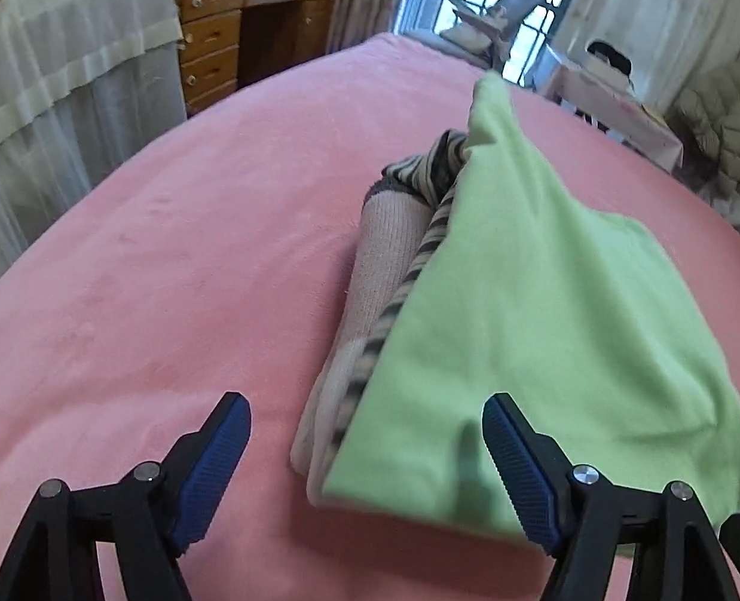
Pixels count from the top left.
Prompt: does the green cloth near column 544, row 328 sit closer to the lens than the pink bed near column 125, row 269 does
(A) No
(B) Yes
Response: B

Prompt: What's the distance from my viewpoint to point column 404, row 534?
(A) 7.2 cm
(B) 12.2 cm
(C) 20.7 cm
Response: C

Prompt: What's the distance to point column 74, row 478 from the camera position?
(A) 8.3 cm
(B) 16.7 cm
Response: B

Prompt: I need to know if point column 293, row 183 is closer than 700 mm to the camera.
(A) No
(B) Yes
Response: B

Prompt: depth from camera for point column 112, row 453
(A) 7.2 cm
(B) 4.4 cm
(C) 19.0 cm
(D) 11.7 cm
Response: C

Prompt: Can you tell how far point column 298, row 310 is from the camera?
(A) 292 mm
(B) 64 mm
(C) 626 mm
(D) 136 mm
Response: A

